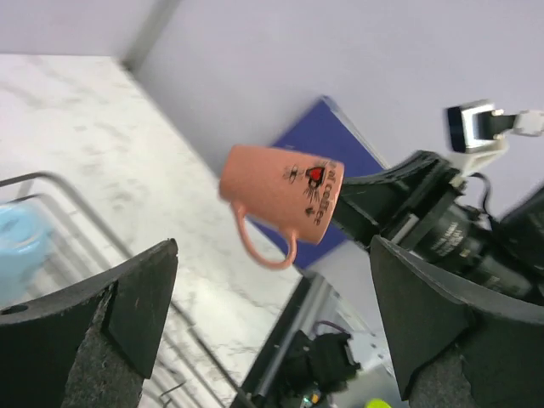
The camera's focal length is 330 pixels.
Counting the salmon-pink mug at x=286, y=189 and the light blue mug at x=25, y=229, how many lie further left in the image than the light blue mug at x=25, y=229: none or one?
=> none
If the photo were rotated 90 degrees clockwise, would the salmon-pink mug at x=286, y=189 appear below or above the light blue mug at x=25, y=229?
=> below
